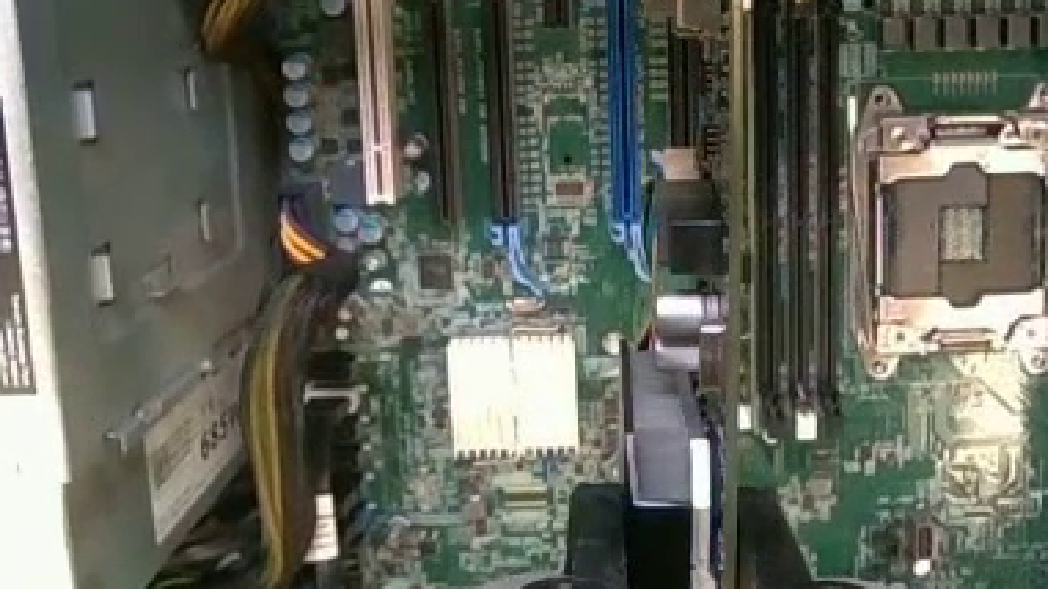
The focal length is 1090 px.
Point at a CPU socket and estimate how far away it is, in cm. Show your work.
Location: (961, 229)
Endpoints: (962, 116), (962, 350)
Span in the image = 350 - 116 = 234 px
Physical span: about 8.1 cm
Depth = focal length * physical span / span in the image = 1090 * 8.1 / 234 = 37.7 cm
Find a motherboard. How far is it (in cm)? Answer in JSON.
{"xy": [972, 474], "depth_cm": 38.7}
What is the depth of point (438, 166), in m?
0.366
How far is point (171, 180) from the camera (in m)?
0.295
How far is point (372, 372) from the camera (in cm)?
38.1
